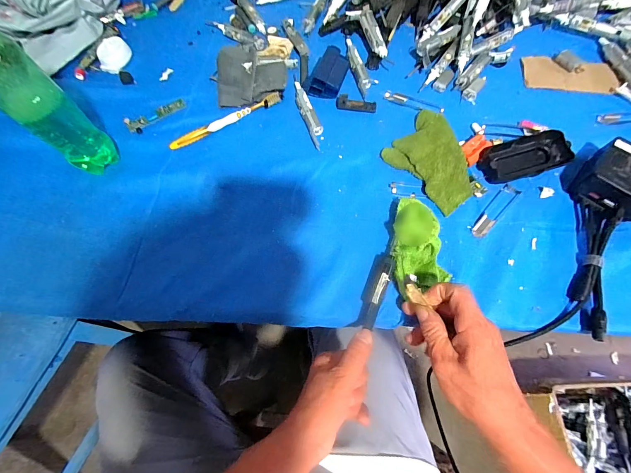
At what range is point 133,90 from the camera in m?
0.50

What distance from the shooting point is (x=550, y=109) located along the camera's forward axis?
462mm

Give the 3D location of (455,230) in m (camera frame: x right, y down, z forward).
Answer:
(0.179, -0.008, 0.390)

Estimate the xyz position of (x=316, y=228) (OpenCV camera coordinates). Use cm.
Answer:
(0.1, -1.0, 39.8)

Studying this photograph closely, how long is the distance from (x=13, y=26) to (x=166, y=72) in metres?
0.27

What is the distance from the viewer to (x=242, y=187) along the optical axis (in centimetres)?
42.7

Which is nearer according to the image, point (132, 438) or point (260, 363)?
point (132, 438)

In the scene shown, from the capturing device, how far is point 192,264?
0.39 metres

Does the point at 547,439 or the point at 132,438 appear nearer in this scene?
the point at 547,439

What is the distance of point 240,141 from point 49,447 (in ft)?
3.66

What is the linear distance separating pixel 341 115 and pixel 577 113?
0.35 metres

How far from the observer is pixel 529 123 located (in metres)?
0.44

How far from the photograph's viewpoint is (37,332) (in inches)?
22.13

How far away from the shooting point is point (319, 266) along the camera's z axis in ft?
1.24

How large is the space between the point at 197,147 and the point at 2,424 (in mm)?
588

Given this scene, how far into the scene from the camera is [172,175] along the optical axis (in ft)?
1.43

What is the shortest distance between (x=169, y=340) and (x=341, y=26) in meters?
0.62

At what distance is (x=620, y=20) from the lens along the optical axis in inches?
19.68

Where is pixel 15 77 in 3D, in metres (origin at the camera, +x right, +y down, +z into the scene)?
(-0.313, -0.166, 0.320)

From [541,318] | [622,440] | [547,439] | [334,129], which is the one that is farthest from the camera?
[622,440]

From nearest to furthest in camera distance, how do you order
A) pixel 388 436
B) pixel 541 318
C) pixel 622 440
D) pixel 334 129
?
pixel 541 318
pixel 388 436
pixel 334 129
pixel 622 440

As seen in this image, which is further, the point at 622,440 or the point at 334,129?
the point at 622,440

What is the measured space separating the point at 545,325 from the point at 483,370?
5.48 inches
